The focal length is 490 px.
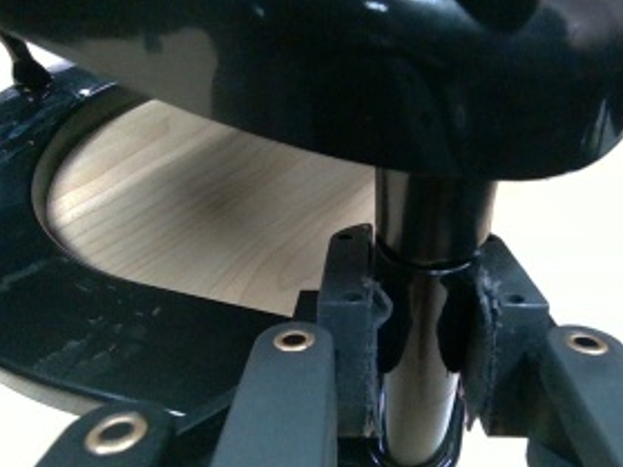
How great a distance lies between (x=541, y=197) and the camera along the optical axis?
19.0 centimetres

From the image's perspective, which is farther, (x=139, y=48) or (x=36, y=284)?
(x=36, y=284)

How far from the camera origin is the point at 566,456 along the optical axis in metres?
0.063

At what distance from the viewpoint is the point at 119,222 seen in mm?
198

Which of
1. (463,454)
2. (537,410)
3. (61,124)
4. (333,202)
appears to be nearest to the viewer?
(537,410)

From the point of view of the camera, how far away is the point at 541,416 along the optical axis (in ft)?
0.233

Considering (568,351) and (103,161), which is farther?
(103,161)

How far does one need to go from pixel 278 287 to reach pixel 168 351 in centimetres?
3.9

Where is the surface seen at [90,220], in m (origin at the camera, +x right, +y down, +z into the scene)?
(-0.086, -0.005, 0.200)

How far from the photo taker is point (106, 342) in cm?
15.3

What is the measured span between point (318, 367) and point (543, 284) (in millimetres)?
119

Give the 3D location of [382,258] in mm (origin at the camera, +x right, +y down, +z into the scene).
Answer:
(13, 4, 83)

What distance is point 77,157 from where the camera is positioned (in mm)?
235

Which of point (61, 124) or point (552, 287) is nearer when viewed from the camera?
point (552, 287)

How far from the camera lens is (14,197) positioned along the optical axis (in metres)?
0.199

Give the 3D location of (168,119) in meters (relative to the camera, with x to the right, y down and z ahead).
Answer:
(-0.072, -0.058, 0.257)

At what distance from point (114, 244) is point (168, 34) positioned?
0.476 feet

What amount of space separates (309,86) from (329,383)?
3.8 cm

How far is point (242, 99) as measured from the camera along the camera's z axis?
0.188 feet

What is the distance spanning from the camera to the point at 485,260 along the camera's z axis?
0.283ft

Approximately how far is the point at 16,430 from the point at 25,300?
4.6cm

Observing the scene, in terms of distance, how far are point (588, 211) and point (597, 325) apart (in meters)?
0.058

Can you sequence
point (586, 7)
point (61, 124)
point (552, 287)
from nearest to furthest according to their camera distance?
point (586, 7)
point (552, 287)
point (61, 124)
